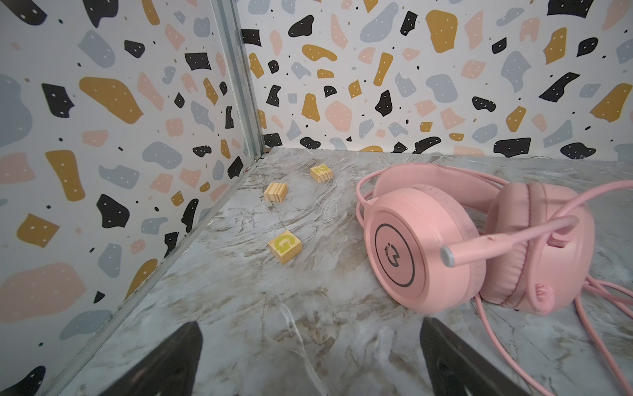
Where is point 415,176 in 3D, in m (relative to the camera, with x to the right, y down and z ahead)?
(0.143, -0.041, 0.308)

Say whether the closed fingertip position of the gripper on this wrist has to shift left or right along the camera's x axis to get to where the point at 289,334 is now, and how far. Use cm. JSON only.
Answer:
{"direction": "left", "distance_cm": 1.9}

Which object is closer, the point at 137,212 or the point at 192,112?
the point at 137,212

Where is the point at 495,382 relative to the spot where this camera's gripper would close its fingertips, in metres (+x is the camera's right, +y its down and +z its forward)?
(0.052, -0.006, -0.032)

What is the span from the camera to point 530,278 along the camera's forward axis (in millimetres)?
146

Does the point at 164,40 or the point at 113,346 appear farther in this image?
the point at 164,40

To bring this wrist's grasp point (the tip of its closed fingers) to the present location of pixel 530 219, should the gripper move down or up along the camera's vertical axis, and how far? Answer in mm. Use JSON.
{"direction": "up", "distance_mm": 44}

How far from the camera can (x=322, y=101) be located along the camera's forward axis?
1.517 ft

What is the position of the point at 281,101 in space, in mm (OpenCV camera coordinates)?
(-68, -216, 483)

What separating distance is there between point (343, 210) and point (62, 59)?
0.342 m

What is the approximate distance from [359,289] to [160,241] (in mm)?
302

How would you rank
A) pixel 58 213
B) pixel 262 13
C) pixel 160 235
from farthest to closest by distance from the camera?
pixel 262 13, pixel 160 235, pixel 58 213

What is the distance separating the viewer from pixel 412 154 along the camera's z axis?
0.434m

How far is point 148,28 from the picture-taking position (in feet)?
0.973

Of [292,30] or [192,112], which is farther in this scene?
[292,30]

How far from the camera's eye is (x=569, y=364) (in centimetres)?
16.6

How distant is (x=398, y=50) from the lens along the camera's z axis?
1.261 feet

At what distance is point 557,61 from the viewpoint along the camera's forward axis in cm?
34.4

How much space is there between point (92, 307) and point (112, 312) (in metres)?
0.026

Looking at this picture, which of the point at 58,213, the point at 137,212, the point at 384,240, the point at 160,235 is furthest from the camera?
the point at 160,235

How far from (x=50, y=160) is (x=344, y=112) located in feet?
1.414

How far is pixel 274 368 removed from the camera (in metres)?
0.180

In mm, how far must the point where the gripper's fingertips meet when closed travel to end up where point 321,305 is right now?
129

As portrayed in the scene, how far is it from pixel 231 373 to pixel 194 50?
1.416 ft

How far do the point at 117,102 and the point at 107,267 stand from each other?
0.188 m

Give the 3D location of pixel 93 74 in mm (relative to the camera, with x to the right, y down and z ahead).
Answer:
(-242, -139, 247)

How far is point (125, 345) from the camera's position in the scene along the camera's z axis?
20.4 centimetres
